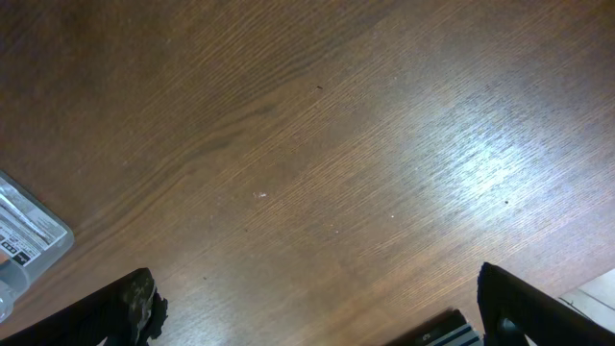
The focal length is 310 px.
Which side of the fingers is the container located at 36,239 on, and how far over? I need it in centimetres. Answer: 24.2 left
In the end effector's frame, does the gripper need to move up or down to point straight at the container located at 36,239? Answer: down
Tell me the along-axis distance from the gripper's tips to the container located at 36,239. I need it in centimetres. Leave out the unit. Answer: 15.4
